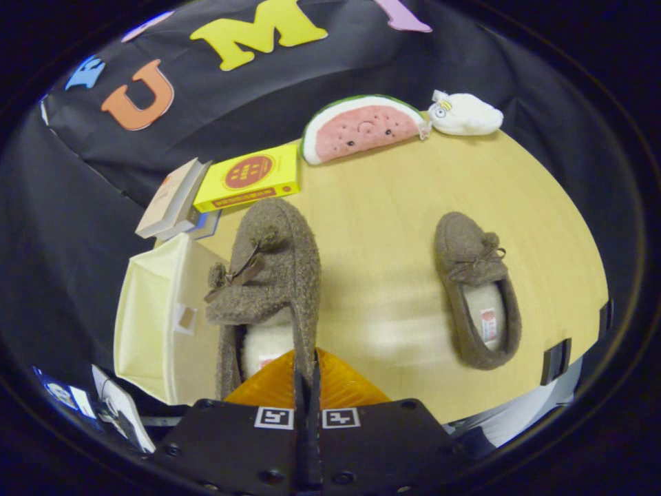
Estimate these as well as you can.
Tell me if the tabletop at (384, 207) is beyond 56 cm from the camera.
nope
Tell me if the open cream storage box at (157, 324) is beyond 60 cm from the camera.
nope
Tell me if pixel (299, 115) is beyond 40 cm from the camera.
yep
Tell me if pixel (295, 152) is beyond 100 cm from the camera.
nope
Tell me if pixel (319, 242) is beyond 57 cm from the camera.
nope
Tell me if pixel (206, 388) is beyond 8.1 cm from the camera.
yep
